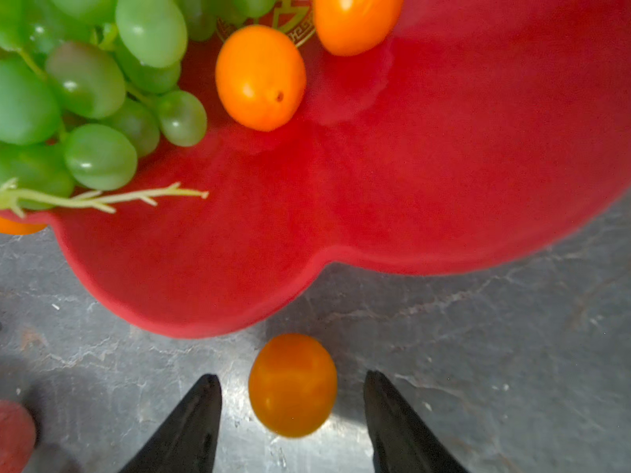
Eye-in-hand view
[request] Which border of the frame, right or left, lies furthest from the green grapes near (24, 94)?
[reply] right
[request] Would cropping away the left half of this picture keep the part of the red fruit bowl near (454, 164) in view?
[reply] yes
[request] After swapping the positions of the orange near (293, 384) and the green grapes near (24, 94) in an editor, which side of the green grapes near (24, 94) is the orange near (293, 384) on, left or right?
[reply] left
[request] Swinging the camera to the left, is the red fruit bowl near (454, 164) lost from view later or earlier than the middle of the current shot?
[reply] earlier
